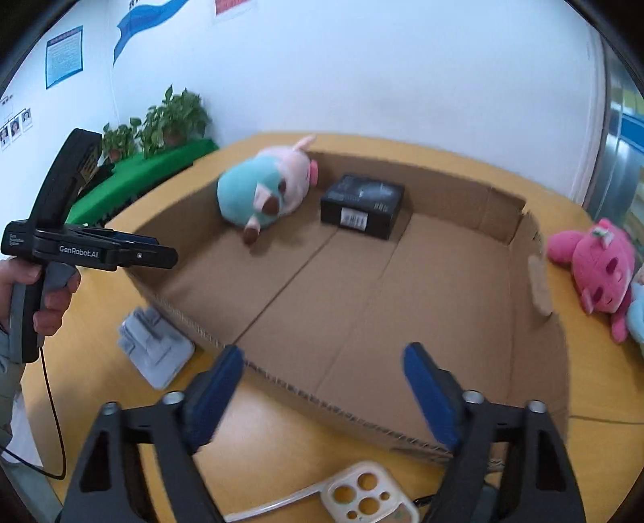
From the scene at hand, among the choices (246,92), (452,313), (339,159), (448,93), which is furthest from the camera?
(246,92)

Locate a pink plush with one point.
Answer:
(595,262)

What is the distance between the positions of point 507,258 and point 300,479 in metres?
0.384

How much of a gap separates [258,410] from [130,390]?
6.09 inches

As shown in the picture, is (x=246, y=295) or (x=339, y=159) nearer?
(x=246, y=295)

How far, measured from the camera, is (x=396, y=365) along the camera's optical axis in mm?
208

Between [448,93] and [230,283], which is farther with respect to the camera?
[448,93]

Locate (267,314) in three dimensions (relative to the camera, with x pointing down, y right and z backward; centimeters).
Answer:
(3.7, -5.8, -25.7)

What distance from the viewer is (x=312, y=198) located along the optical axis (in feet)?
1.391

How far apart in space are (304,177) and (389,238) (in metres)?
0.169

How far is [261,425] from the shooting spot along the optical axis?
0.177 m

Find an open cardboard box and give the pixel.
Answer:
[281, 386]

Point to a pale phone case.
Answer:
(366, 499)

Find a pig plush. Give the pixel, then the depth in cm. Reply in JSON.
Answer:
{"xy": [257, 188], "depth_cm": 31.2}

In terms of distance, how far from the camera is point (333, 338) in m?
0.232

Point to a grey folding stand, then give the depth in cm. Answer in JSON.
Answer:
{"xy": [155, 345], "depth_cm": 21.5}

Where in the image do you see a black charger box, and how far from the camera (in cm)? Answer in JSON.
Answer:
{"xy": [362, 205], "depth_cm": 32.4}

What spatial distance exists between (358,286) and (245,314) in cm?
12.9

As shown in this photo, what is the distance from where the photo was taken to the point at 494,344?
0.679ft

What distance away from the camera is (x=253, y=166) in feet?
1.047

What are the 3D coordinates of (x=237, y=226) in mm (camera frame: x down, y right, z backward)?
(-85, -136, -377)

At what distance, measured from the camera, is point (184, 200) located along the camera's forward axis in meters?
0.308

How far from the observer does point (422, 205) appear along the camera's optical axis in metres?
0.370
